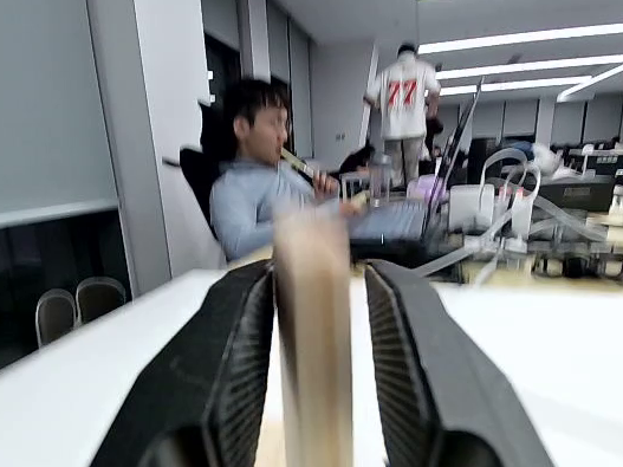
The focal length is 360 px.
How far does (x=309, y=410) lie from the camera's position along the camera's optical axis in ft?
0.278

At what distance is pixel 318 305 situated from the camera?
8.1cm

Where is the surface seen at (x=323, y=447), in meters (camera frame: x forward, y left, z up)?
(0.087, -0.003, -0.054)

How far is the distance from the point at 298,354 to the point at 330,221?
0.032 meters

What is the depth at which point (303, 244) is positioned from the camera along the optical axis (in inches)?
3.13

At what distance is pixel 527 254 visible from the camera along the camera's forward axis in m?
0.587

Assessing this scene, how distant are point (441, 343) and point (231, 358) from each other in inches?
1.47

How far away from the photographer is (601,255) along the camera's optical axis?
525 millimetres

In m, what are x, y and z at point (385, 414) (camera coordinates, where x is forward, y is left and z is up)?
(0.075, -0.016, -0.040)

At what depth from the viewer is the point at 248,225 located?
973 millimetres

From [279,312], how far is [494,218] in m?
0.667

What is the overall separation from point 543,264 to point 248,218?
0.699 meters

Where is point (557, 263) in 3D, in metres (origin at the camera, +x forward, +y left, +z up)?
(0.560, -0.395, -0.048)

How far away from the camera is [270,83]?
3.445 feet

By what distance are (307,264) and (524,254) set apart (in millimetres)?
621

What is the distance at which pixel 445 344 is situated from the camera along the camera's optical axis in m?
0.062

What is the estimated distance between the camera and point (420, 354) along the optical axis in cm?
5.9

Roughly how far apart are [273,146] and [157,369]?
105.2 centimetres
